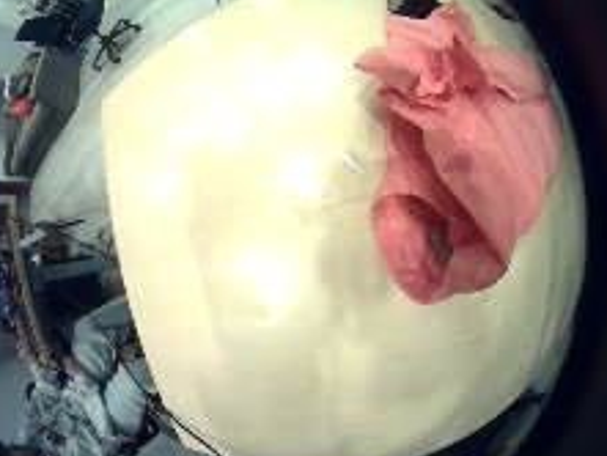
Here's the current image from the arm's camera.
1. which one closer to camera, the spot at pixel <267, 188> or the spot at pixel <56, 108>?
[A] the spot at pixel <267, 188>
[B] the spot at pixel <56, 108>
A
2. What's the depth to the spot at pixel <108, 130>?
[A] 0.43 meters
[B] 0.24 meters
B
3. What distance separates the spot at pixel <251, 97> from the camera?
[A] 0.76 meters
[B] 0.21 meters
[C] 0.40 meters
B
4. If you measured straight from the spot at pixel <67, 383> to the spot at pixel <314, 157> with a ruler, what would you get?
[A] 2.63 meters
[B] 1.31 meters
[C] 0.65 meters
B
